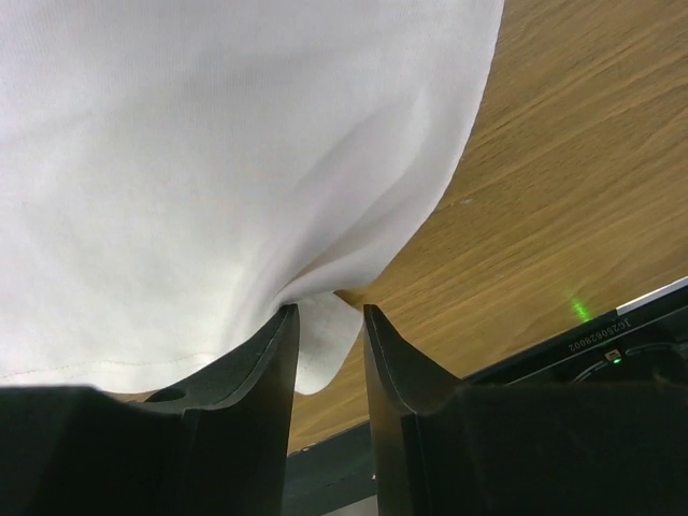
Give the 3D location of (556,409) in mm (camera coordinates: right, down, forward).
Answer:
(16, 12, 33)

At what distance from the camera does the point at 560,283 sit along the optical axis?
0.20m

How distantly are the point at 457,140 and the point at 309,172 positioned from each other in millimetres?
48

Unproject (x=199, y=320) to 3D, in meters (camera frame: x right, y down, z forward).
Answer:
(-0.060, 0.025, 0.171)

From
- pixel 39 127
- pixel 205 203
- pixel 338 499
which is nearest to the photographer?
pixel 39 127

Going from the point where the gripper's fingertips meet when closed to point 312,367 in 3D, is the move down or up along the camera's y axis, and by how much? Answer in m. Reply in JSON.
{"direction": "down", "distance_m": 0.029}

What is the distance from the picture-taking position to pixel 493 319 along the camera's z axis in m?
0.21

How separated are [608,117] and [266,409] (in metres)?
0.14

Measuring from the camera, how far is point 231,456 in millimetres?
67

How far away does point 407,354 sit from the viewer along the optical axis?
99 mm

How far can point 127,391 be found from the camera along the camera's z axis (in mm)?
186

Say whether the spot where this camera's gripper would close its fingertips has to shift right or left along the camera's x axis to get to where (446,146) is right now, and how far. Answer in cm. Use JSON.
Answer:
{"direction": "right", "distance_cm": 3.8}

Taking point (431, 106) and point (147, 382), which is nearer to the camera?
point (431, 106)

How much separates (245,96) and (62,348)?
130 mm

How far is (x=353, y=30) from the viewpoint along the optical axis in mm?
105

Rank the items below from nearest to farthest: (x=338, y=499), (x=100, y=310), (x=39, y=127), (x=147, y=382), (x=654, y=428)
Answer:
1. (x=654, y=428)
2. (x=39, y=127)
3. (x=100, y=310)
4. (x=147, y=382)
5. (x=338, y=499)

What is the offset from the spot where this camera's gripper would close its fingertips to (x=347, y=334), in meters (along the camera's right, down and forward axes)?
(0.006, 0.013, 0.037)

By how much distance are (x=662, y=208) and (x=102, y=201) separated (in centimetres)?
20.8

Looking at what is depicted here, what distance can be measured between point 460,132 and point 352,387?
0.15 m

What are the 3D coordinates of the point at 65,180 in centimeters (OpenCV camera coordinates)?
(-8.1, -2.3, 12.0)

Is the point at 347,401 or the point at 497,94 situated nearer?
the point at 497,94

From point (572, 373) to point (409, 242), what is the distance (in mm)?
148

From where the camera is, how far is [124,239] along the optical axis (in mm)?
137

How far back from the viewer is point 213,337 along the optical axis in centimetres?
17.9

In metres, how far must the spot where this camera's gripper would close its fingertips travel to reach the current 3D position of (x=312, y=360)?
0.05

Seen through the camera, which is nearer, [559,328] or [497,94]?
[497,94]

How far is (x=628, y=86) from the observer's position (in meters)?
0.13
